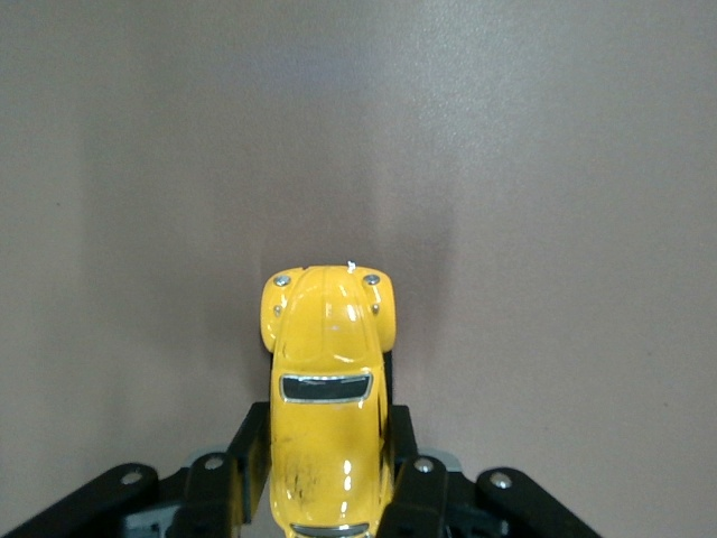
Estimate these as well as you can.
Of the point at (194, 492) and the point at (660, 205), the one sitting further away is the point at (660, 205).
